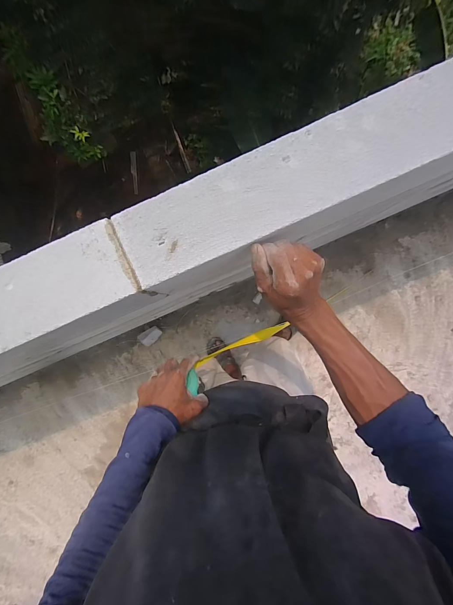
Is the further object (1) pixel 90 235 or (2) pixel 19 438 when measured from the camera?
(2) pixel 19 438

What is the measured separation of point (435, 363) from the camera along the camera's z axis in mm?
1454

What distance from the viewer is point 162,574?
0.622 ft

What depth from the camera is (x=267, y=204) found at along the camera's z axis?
0.347 meters

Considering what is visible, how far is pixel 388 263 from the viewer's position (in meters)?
1.447

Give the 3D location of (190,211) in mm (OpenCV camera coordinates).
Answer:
(-44, -110, 347)

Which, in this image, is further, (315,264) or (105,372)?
(105,372)

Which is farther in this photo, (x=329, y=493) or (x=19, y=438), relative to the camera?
(x=19, y=438)

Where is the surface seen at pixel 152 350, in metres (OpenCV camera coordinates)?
(-0.383, 0.251, 1.421)

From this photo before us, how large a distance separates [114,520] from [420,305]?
159.4cm

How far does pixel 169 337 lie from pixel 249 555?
1.252 meters

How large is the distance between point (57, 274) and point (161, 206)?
0.154 meters

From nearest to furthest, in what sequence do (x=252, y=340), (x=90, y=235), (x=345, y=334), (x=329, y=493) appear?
(x=329, y=493)
(x=90, y=235)
(x=345, y=334)
(x=252, y=340)

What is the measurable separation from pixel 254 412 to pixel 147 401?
169 mm

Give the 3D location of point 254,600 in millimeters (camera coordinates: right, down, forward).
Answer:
(17, 179, 162)

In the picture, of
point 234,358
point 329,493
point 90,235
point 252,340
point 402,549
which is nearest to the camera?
point 402,549

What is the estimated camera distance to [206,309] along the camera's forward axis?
1.427m

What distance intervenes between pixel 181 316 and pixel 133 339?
0.890 feet

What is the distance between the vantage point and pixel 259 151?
34.9 centimetres

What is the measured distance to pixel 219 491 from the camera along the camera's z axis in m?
0.270

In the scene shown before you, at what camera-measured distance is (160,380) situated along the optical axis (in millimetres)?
454

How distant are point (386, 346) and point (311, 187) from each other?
133.6 centimetres

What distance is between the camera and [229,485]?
10.73 inches
